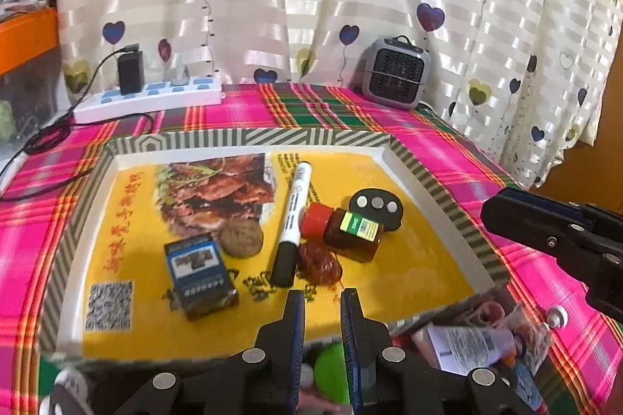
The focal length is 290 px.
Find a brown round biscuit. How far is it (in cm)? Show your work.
Location: (241, 238)
Edge pixels: (217, 238), (263, 239)
Apparent size = √((263 - 217)² + (239 - 238)²) = 46 px
Actual size ≈ 3.2 cm
Depth = focal length × actual size / apparent size = 290 × 3.2 / 46 = 20.2 cm
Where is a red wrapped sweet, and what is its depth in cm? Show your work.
Location: (319, 264)
Edge pixels: (319, 286), (321, 242)
Apparent size = √((321 - 319)² + (286 - 242)²) = 44 px
Actual size ≈ 3.0 cm
Depth = focal length × actual size / apparent size = 290 × 3.0 / 44 = 19.8 cm
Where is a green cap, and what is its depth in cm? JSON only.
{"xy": [334, 369], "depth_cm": 13.4}
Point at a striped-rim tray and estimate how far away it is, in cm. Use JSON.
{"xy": [84, 205], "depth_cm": 18.0}
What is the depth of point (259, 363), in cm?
7.4
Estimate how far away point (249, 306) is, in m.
0.177
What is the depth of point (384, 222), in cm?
24.0
